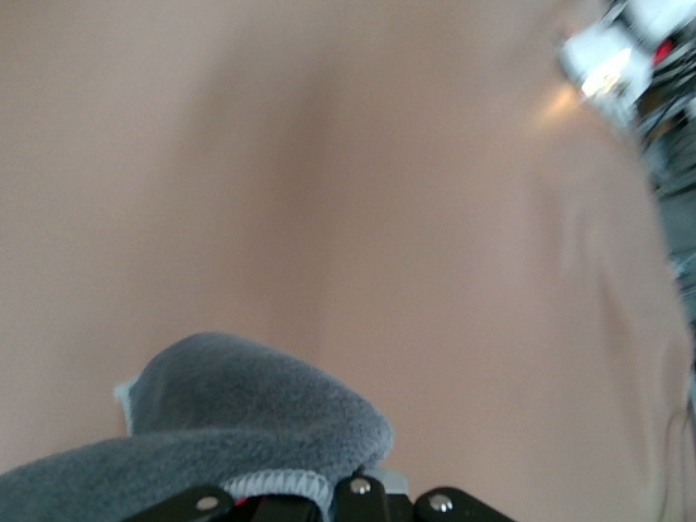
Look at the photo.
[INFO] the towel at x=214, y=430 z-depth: 159 mm.
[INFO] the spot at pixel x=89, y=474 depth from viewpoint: 164 mm.
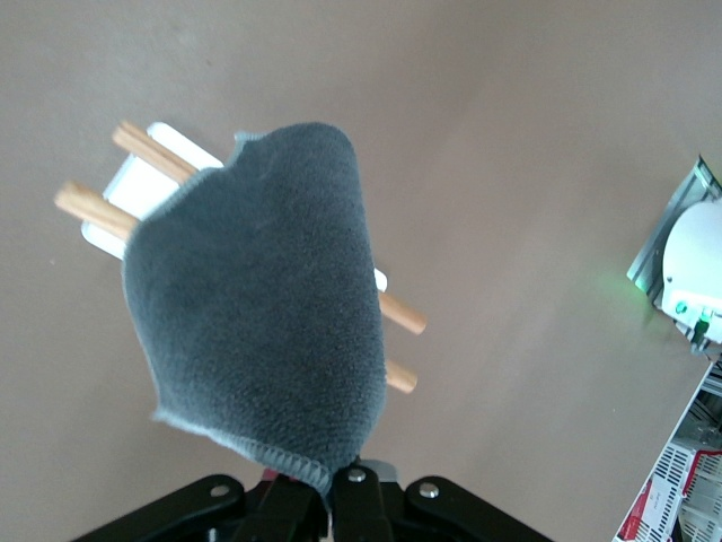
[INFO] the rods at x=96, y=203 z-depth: 221 mm.
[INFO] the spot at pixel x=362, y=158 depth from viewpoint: 402 mm.
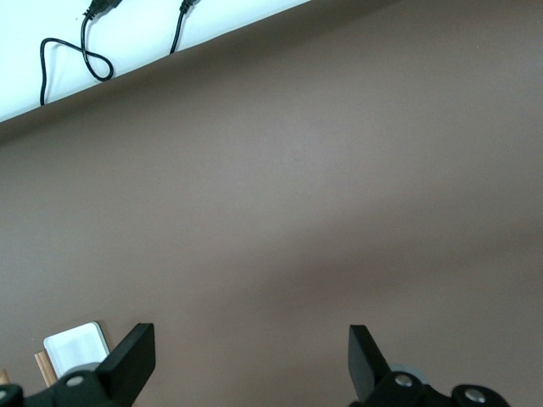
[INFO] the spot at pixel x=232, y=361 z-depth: 574 mm.
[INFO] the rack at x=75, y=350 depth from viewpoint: 598 mm.
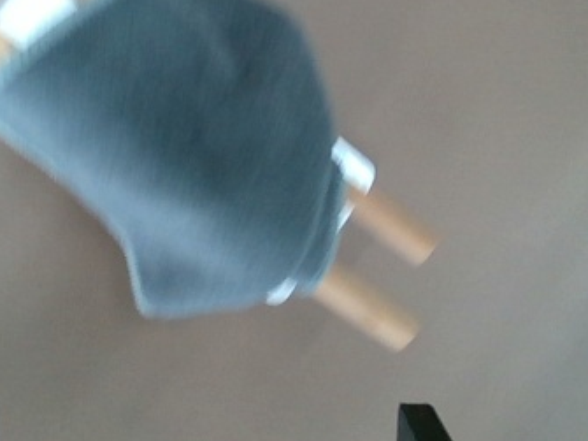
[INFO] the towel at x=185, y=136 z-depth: 241 mm.
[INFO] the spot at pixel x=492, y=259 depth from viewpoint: 492 mm.
